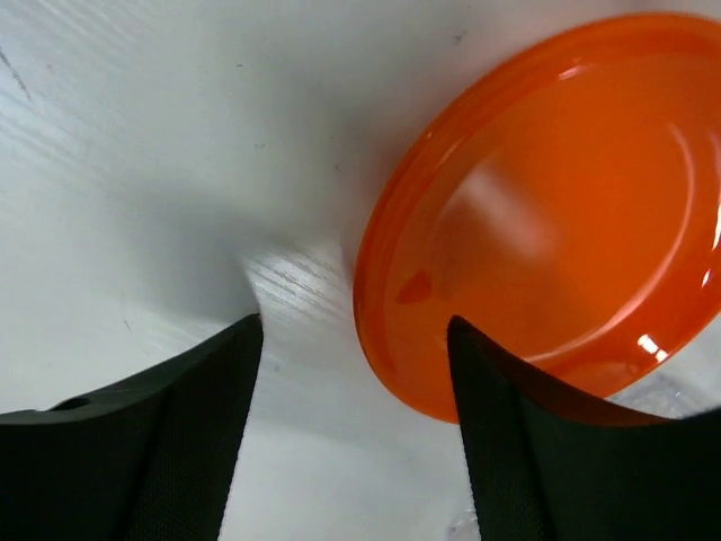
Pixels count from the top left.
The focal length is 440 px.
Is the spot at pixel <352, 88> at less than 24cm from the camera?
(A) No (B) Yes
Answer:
B
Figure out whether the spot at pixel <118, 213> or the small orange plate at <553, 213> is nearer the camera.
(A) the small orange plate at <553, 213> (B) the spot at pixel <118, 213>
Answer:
B
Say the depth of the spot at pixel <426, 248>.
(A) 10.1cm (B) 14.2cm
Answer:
B
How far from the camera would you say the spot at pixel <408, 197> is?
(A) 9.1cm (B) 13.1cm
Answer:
B
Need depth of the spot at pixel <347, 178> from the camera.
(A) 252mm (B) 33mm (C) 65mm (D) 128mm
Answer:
D
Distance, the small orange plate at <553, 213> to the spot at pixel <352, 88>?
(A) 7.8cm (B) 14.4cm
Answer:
A
